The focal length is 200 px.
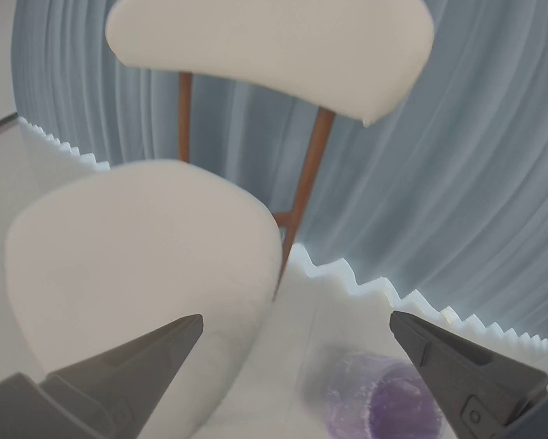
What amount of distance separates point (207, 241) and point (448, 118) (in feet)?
1.97

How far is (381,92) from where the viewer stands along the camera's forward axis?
141 mm

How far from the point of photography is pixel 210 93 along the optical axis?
1.594 feet

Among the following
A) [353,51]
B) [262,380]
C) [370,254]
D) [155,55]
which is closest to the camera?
[353,51]

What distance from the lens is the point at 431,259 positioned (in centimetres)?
58.2

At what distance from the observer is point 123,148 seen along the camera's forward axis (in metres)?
0.70

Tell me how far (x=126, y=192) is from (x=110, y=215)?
2.06 inches

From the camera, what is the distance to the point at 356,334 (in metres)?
0.64

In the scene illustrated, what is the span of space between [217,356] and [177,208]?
205 millimetres

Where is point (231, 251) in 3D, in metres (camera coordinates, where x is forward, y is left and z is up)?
(0.240, 0.052, -0.039)

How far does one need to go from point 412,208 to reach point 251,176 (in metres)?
0.49

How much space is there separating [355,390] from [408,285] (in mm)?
520

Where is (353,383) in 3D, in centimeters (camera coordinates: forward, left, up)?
(33.7, -16.4, -35.5)

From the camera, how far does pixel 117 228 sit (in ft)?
0.80

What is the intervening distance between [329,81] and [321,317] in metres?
0.70

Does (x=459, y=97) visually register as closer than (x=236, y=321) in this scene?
No

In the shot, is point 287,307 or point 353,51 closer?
point 353,51

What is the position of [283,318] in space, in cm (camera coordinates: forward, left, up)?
(63.8, -2.8, -33.4)

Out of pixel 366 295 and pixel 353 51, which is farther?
pixel 366 295

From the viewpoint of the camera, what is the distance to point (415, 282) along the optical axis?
0.65 metres

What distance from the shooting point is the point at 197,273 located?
0.21 m

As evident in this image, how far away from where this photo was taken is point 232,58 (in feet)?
0.80

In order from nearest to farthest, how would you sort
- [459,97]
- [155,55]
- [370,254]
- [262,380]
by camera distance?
1. [155,55]
2. [459,97]
3. [262,380]
4. [370,254]
